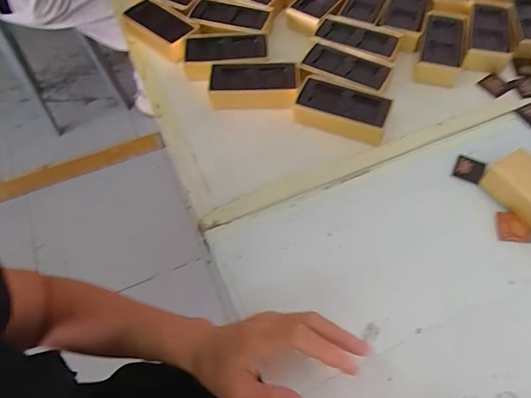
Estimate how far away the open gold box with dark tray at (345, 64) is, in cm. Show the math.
Edges: (303, 57), (389, 77)
Physical size ≈ 11.6 cm
Size in the image = √((389 − 303)² + (77 − 57)²) = 88 px
Focal length ≈ 420 px
Distance = focal length × physical size / size in the image = 420 × 11.6 / 88 = 55.4 cm
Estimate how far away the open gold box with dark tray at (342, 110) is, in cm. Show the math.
Edges: (296, 97), (385, 124)
Physical size ≈ 11.5 cm
Size in the image = √((385 − 296)² + (124 − 97)²) = 93 px
Distance = focal length × physical size / size in the image = 420 × 11.5 / 93 = 51.9 cm
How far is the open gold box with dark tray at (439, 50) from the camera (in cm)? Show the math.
Edges: (452, 15), (434, 85)
Physical size ≈ 10.0 cm
Size in the image = √((452 − 434)² + (85 − 15)²) = 72 px
Distance = focal length × physical size / size in the image = 420 × 10.0 / 72 = 58.3 cm
